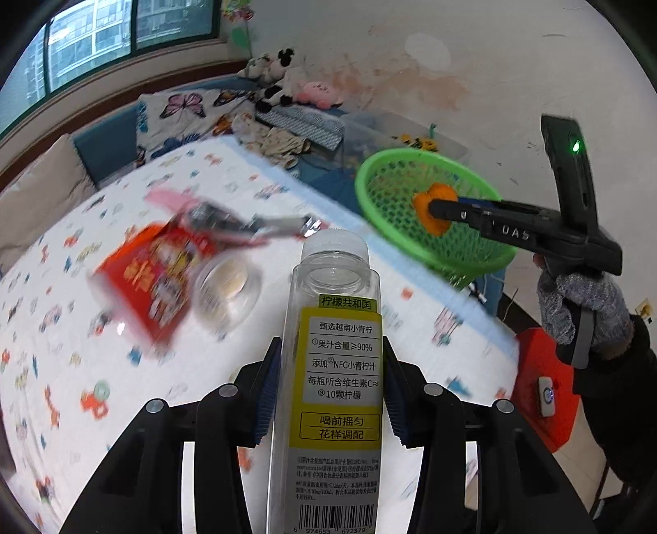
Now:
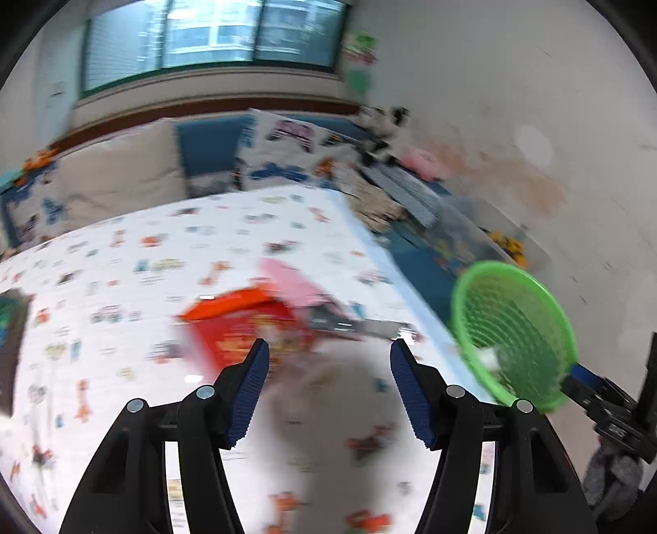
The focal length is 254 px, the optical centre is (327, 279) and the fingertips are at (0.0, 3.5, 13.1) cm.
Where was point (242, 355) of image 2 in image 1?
[146, 277]
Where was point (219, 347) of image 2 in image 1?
[125, 278]
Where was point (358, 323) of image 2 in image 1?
[254, 223]
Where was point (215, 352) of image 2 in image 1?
[124, 288]
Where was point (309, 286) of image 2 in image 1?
[194, 200]
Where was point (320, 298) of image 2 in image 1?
[200, 203]
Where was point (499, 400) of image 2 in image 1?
[427, 262]
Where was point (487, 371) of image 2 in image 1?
[405, 237]
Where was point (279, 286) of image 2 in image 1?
[169, 210]
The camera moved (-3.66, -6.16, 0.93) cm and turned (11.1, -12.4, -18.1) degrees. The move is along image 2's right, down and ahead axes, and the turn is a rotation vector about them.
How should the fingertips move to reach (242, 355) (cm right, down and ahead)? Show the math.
Match in image 1: (146, 277)
Lens distortion: too large to triangulate
Depth ≈ 16.8 cm
Right of the camera ≈ -6.1 cm
Down from the camera ≈ 5.4 cm
Offset = (right, down, depth) - fingertips = (-6.1, 5.4, 16.8) - (0.0, 3.5, 13.1) = (-6.1, 1.9, 3.7) cm
Between the fingers? no
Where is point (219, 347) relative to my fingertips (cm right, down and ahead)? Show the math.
Match in image 1: (125, 278)
Lens distortion: too large to triangulate
Depth ≈ 16.0 cm
Right of the camera ≈ -7.5 cm
Down from the camera ≈ 4.7 cm
Offset = (right, down, depth) - fingertips = (-7.5, 4.7, 16.0) - (0.0, 3.5, 13.1) = (-7.5, 1.2, 2.9) cm
Between the fingers? no
